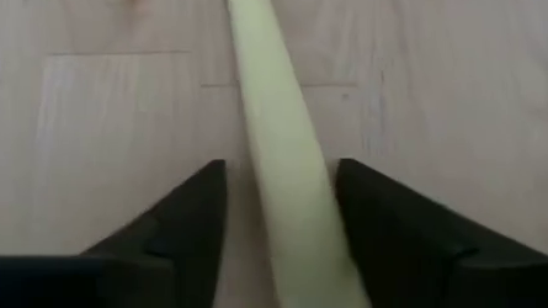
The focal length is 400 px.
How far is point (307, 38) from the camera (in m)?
0.094
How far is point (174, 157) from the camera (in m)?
0.088
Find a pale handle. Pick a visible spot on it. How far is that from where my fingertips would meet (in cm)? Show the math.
Where the fingertips would meet: pixel (280, 174), depth ≈ 10.9 cm
Pale handle: pixel (318, 288), depth ≈ 8.7 cm
Ahead = object depth − fingertip depth = 8.7 − 10.9 = -2.2 cm
Right of the fingertips ≈ 0.6 cm
Down from the fingertips ≈ 2.1 cm
Total distance = √(ahead² + right² + down²) = √((-2.2)² + 0.6² + 2.1²) = 3.1 cm
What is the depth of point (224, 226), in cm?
8.7
